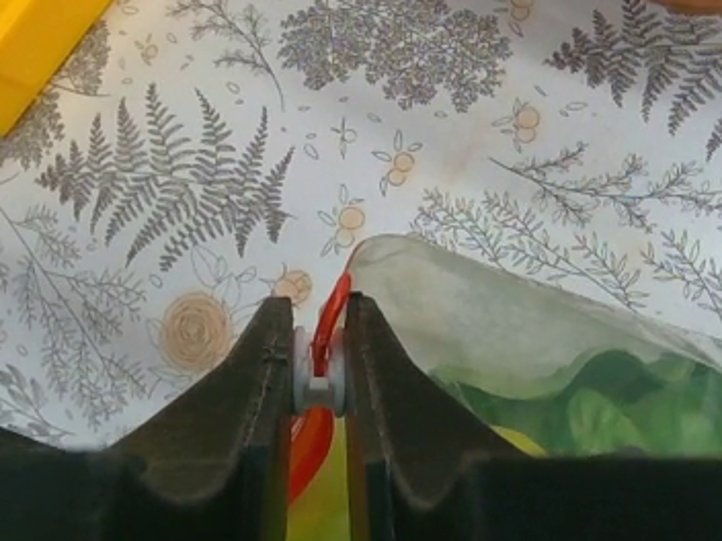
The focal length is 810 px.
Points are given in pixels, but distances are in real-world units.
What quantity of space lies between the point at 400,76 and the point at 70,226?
0.198m

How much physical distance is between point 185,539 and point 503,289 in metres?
0.324

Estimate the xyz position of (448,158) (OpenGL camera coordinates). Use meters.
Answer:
(0.040, 0.053, -0.376)

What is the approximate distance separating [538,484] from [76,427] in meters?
0.420

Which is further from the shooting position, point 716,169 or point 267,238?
point 267,238

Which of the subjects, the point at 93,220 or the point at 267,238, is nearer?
the point at 267,238

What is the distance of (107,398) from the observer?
0.415m

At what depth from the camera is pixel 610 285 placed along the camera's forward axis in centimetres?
34.8

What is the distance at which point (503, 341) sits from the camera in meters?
0.359

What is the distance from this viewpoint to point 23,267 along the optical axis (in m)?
0.443

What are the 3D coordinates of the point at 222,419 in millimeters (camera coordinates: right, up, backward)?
(-15, -16, -89)

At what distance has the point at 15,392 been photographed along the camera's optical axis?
0.433 metres

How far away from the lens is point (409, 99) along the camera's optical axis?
1.267 feet

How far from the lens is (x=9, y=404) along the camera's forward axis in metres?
0.434

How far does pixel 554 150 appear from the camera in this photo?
0.362 meters

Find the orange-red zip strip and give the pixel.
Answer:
(335, 306)

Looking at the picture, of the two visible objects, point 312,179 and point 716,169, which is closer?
point 716,169

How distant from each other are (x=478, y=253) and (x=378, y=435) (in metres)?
0.287
